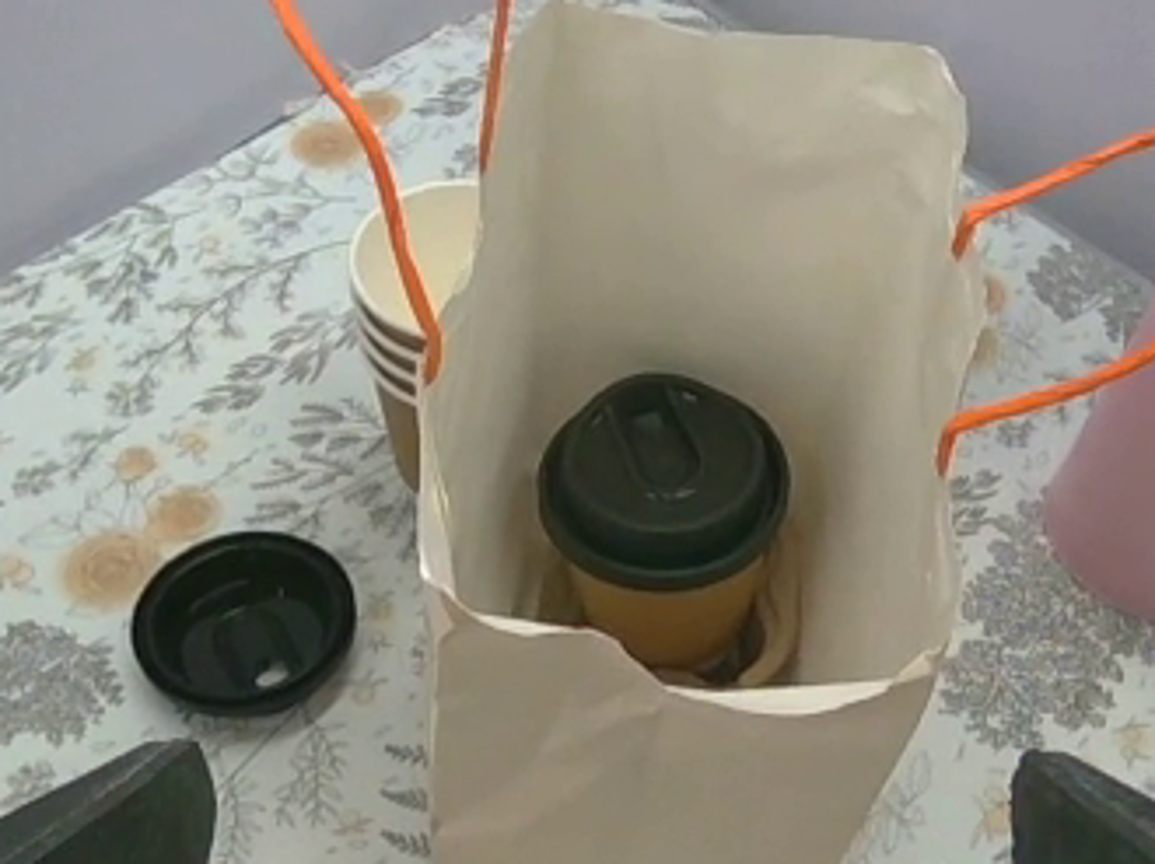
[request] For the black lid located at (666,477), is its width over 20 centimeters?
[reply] no
